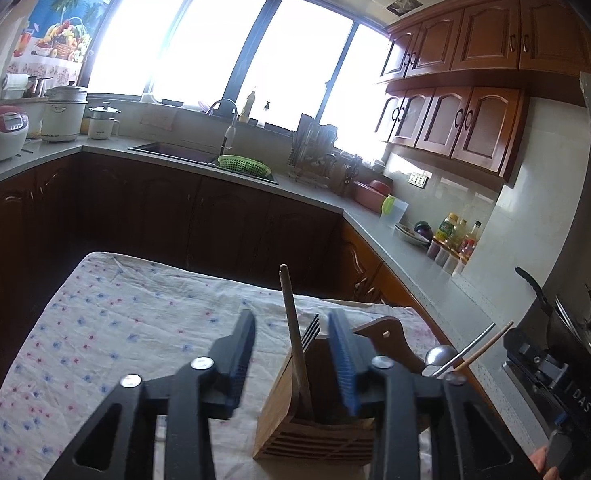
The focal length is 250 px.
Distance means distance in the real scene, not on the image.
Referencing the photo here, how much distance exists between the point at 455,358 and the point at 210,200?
49.19 inches

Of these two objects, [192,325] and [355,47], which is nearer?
[192,325]

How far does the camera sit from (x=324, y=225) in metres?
1.398

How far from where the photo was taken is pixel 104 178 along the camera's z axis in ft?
3.507

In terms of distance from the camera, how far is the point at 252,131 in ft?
5.274

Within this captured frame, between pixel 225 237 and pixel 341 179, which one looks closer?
pixel 225 237

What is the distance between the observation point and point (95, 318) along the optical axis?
11.69 inches

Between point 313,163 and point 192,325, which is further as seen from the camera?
point 313,163

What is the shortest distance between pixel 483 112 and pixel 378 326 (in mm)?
1297

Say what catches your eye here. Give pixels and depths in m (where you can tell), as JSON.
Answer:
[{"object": "flowered cloth", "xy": [127, 324], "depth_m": 0.321}, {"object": "sink", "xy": [175, 150]}, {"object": "wooden-handled utensil", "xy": [294, 340]}, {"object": "spoon", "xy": [442, 354]}, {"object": "wooden utensil holder", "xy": [316, 433], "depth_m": 0.174}, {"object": "green basket", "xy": [244, 165], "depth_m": 1.392}]

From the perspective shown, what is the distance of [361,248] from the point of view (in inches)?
48.17

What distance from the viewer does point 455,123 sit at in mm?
1067

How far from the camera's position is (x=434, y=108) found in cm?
125.5

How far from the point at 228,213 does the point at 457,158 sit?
48.74 inches

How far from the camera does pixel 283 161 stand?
5.626 ft

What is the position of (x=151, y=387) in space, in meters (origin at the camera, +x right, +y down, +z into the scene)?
(-0.047, 0.047, 0.062)

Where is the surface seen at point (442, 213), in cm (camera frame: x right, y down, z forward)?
(96.1, -18.4, 144.2)

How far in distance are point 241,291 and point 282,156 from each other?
1.372 metres
